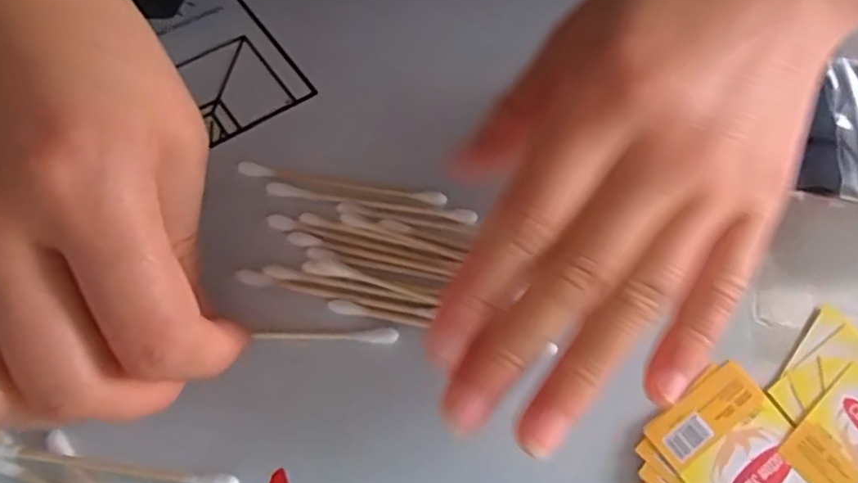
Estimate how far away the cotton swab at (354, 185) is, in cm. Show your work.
Endpoints: (237, 169), (447, 202)
Physical size ≈ 7.3 cm
Size in the image = √((447 − 237)² + (202 − 169)²) = 213 px
Focal length ≈ 650 px
Distance from the camera = focal length × physical size / size in the image = 650 × 7.3 / 213 = 22.3 cm
